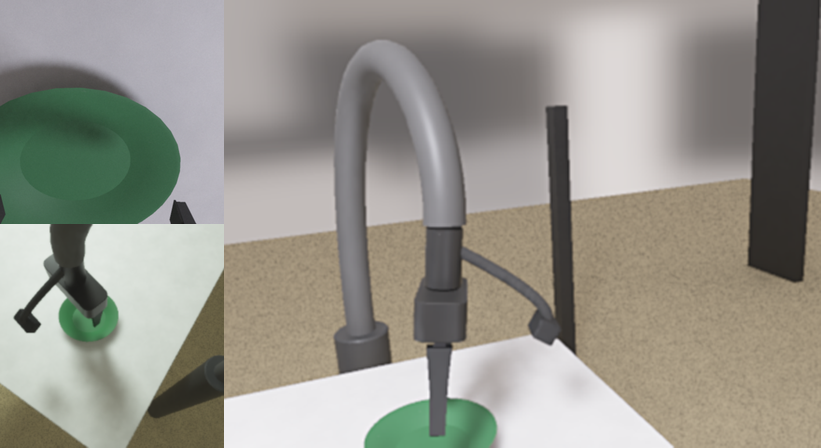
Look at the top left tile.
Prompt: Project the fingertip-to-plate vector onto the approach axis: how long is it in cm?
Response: 4.4 cm

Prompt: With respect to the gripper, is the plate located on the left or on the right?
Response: Left

